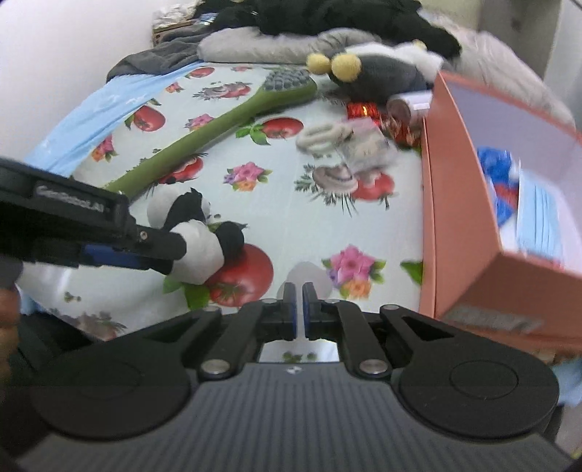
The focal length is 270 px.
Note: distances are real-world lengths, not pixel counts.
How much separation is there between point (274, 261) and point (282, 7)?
2.370 feet

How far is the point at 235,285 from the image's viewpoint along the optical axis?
0.236 meters

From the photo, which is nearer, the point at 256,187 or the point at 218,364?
the point at 218,364

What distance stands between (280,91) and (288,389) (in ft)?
1.519

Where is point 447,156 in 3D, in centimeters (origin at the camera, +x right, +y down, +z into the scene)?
(15.2, -7.0, 23.3)

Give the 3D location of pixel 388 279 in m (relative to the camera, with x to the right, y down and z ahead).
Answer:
(0.086, 0.049, 0.235)

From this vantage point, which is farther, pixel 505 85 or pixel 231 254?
pixel 505 85

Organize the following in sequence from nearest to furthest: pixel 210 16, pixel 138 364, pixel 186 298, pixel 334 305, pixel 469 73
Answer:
pixel 138 364 < pixel 334 305 < pixel 186 298 < pixel 469 73 < pixel 210 16

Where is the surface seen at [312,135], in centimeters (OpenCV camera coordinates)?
(2.4, -12.8, 36.7)

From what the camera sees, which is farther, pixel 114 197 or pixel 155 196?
pixel 155 196

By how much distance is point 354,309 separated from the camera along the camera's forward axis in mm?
100

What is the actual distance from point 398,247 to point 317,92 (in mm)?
387

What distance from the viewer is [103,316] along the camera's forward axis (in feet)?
0.685

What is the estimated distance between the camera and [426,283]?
0.709 ft

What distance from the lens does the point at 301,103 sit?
0.465 metres

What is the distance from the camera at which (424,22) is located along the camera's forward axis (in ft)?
1.542

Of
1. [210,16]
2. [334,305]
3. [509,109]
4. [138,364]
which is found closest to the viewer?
[138,364]

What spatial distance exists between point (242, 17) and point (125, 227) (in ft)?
3.059

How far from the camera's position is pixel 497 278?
11.9 centimetres

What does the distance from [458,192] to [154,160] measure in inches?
13.89

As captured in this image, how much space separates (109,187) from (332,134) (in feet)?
1.008

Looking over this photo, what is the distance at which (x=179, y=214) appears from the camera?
0.718 feet

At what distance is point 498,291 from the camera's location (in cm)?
12.7
